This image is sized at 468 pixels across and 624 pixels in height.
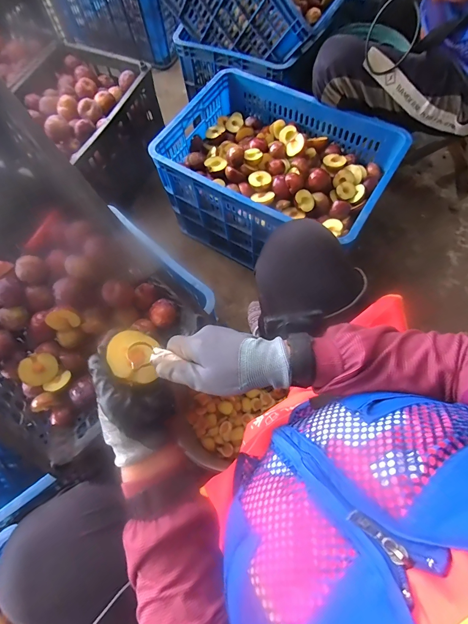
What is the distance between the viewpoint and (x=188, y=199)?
86.6 cm

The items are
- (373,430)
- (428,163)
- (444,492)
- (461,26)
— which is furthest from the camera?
(428,163)

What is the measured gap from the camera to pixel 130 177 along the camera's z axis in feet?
3.168

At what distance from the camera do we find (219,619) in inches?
11.11

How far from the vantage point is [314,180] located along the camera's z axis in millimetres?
801

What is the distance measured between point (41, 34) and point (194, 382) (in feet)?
4.565

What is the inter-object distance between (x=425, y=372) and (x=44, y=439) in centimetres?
55.0

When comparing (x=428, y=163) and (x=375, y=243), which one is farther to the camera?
(x=428, y=163)

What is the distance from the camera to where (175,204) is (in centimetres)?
94.0

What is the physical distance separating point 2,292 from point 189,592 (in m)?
0.551

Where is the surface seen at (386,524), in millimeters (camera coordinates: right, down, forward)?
(91, 127, 192)

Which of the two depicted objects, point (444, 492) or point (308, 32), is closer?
point (444, 492)

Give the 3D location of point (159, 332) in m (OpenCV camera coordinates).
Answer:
(-0.146, 0.040, 0.630)

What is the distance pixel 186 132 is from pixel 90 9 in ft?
2.887

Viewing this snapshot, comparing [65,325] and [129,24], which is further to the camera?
[129,24]

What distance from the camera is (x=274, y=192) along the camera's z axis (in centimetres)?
80.8

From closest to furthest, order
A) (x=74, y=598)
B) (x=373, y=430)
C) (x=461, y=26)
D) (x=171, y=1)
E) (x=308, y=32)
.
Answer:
1. (x=373, y=430)
2. (x=74, y=598)
3. (x=461, y=26)
4. (x=308, y=32)
5. (x=171, y=1)

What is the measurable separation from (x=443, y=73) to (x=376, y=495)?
35.55 inches

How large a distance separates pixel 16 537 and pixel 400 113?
1.064 meters

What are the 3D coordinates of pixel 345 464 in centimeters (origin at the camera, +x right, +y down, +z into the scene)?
(8.6, 11.7, 24.7)

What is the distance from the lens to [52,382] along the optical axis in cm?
59.4

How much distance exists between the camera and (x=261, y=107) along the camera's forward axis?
924 mm

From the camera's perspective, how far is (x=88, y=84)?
3.081 feet
